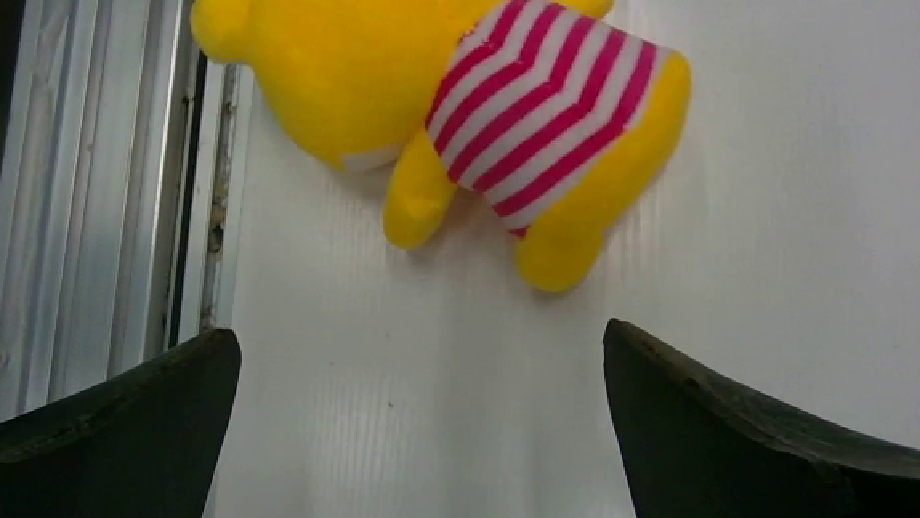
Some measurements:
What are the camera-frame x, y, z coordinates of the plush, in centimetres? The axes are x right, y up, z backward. (-1.5, 7.4, -21.3)
